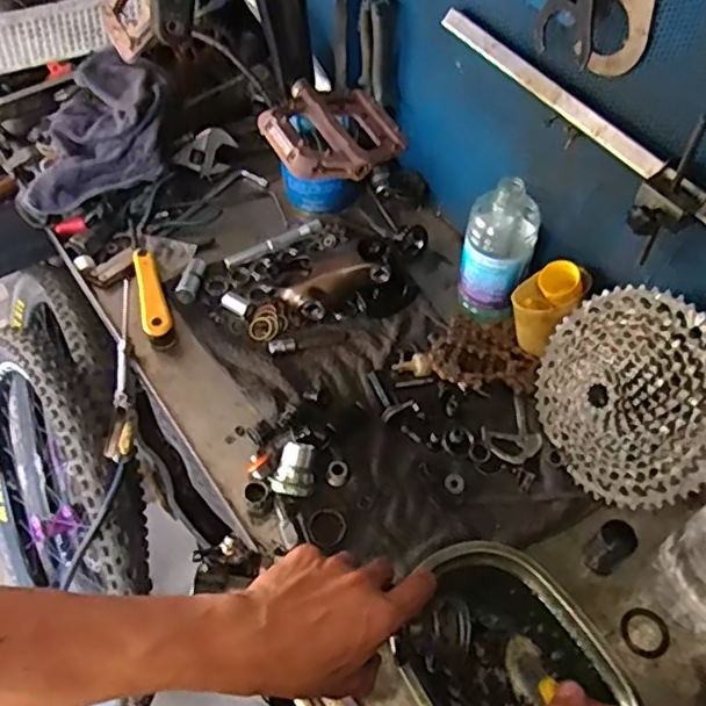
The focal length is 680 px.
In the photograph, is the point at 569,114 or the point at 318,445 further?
the point at 318,445

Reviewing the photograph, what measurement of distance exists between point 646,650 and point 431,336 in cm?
36.4

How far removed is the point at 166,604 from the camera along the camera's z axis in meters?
0.409

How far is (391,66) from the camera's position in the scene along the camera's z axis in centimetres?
80.6

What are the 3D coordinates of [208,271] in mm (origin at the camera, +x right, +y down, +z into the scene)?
(-175, -99, 821)

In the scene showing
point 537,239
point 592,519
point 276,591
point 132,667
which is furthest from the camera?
point 537,239

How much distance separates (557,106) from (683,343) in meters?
0.236

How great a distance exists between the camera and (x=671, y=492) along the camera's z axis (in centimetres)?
58.4

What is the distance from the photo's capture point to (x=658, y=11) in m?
0.516

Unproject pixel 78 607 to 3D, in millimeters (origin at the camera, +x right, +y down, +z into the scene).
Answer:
(-157, 146, 388)

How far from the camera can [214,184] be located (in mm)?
919

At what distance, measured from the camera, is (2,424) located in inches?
52.72

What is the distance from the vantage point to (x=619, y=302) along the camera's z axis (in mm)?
629

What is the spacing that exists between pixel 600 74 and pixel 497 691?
0.519 meters

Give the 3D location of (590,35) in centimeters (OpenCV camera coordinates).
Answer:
(19.2, -25.7, 54.7)

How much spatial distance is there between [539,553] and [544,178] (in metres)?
0.373

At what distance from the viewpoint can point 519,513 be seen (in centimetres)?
64.6

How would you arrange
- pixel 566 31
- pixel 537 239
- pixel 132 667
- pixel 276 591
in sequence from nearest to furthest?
pixel 132 667 → pixel 276 591 → pixel 566 31 → pixel 537 239

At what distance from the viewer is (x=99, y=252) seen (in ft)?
2.709

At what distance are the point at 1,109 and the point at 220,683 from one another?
0.802 metres

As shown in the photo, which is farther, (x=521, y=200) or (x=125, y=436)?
(x=125, y=436)

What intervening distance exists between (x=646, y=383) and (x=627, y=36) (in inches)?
11.17

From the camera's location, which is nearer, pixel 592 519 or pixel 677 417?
pixel 677 417
